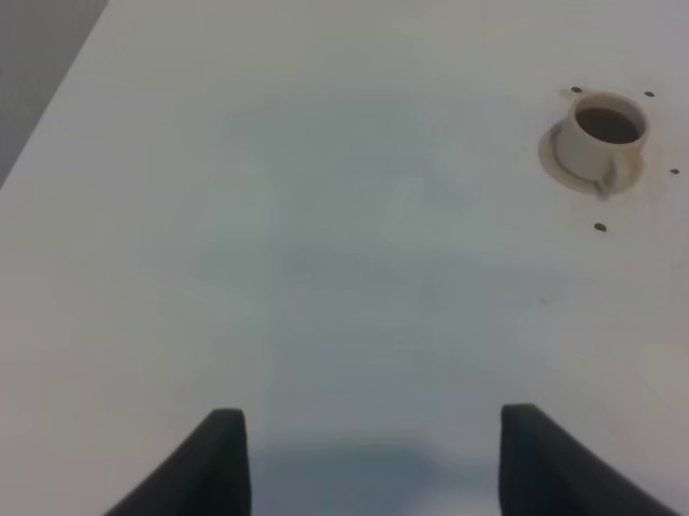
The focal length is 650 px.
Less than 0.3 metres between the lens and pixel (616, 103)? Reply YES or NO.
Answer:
NO
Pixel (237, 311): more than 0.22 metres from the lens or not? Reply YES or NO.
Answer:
YES
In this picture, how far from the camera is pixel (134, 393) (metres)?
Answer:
0.35
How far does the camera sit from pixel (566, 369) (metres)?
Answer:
0.37
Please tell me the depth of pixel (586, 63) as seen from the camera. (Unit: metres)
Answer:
0.51
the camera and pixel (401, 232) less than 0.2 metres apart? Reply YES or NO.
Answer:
NO
